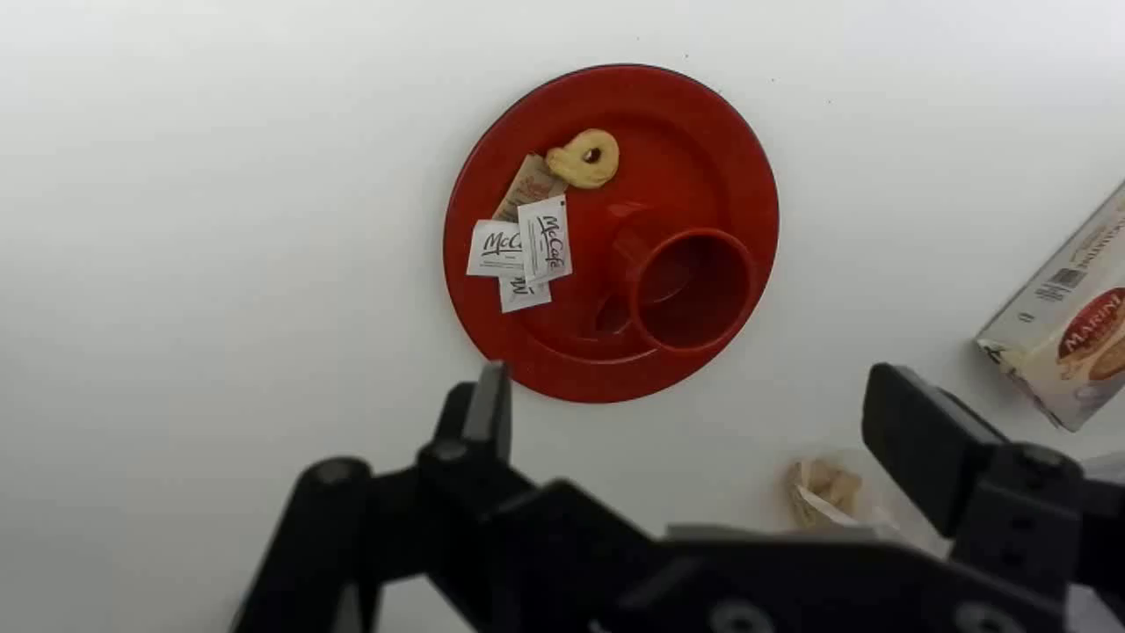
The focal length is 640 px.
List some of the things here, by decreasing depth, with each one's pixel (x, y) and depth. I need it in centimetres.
1. clear plastic snack bag: [850, 488], 62.2 cm
2. biscuit box: [1061, 338], 55.7 cm
3. red mug: [682, 288], 52.7 cm
4. white sugar packet: [516, 294], 48.9 cm
5. red plate: [684, 148], 47.9 cm
6. white sugar packet: [542, 224], 47.2 cm
7. white sugar packet: [496, 247], 46.8 cm
8. brown sugar packet: [533, 182], 46.1 cm

